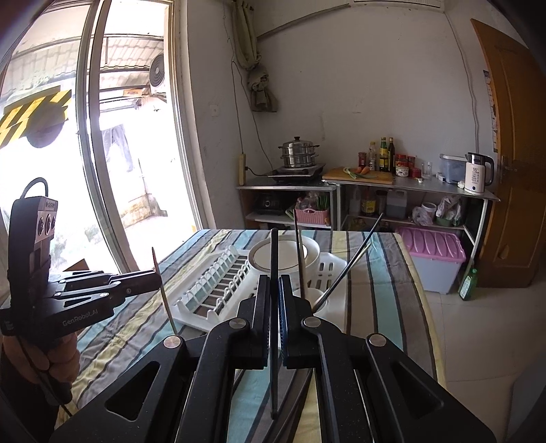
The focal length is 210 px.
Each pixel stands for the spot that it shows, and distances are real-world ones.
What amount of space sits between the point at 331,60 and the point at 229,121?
3.146ft

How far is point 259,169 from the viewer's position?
1741 mm

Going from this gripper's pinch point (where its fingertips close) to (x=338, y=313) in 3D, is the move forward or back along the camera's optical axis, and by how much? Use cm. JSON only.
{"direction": "forward", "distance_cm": 21.2}

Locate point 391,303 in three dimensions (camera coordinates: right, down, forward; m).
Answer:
(0.241, 0.150, 0.354)

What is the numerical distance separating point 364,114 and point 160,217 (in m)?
3.406

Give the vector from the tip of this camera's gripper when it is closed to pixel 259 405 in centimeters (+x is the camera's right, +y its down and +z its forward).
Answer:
(-1.8, 21.2, 8.8)

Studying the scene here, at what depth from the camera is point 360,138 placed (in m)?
1.399

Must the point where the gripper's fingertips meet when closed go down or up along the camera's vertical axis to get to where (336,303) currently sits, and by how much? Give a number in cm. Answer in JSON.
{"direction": "down", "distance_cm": 10.6}

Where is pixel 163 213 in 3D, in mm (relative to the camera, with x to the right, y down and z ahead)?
(-1846, -259, 3257)

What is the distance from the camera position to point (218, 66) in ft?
3.760

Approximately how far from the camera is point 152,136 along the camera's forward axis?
2.515 m

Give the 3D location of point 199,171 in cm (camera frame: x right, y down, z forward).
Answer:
(-47.1, -37.5, 128.9)

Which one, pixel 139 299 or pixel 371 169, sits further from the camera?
pixel 371 169

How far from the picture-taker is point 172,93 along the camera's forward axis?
107.1 cm

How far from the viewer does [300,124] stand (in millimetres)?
1584

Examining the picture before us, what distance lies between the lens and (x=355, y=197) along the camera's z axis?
1.469m

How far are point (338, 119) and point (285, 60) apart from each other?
703 mm

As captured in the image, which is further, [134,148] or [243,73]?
[134,148]

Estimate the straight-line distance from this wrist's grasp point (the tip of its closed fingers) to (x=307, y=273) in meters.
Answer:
0.280

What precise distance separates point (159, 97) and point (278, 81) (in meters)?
1.469

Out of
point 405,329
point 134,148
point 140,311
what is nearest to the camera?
point 405,329

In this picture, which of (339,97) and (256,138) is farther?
(256,138)

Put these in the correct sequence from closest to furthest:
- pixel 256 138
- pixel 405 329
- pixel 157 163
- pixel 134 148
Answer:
pixel 405 329 < pixel 256 138 < pixel 134 148 < pixel 157 163

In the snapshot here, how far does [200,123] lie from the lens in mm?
1172

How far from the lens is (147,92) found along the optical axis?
221.5 centimetres

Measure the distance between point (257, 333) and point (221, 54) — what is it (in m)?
1.738

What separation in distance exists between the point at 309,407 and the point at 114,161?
2.950 meters
